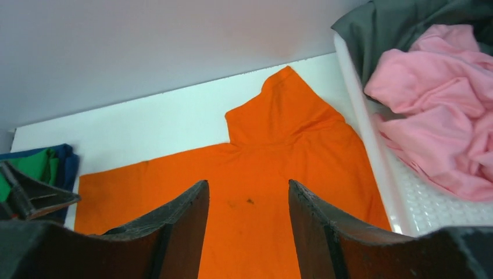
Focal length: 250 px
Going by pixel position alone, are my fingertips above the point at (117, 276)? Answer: Yes.
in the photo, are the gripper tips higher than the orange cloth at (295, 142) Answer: No.
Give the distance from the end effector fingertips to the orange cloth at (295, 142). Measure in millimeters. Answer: ~292 millimetres.
